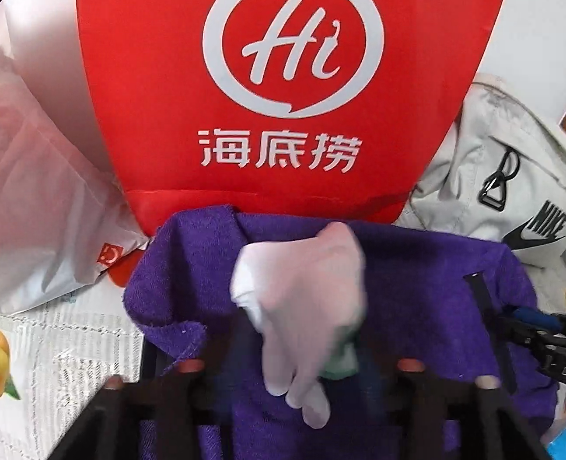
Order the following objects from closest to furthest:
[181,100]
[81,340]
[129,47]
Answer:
[129,47] < [181,100] < [81,340]

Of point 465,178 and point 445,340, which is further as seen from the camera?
point 465,178

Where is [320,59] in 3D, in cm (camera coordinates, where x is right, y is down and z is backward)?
(1.7, -8.2, -10.8)

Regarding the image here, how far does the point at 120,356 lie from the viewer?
14.8 cm

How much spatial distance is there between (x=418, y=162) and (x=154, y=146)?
172 millimetres

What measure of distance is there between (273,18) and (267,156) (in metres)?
0.082

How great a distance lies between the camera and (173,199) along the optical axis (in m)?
0.180

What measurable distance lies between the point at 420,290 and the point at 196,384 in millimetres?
198

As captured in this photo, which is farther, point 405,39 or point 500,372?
point 500,372

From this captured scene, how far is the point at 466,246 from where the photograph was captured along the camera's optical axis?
21.2 centimetres

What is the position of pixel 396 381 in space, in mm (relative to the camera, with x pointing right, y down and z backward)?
(34, 47, -68)

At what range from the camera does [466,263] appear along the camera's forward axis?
22.0 cm

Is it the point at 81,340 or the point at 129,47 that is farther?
the point at 81,340

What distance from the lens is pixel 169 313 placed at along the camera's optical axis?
0.471 feet

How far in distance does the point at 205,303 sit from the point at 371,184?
0.463 ft

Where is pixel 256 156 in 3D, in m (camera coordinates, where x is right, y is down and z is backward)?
(-0.016, -0.044, -0.156)

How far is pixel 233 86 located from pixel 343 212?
0.122 m

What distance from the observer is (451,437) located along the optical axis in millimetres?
122

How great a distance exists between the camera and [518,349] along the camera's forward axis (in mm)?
167

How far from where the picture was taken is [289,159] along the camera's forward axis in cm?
15.9

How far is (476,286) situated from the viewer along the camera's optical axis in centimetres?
21.5

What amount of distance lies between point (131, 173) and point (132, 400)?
14.2 centimetres

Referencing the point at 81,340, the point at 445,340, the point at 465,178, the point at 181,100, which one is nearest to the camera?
the point at 181,100
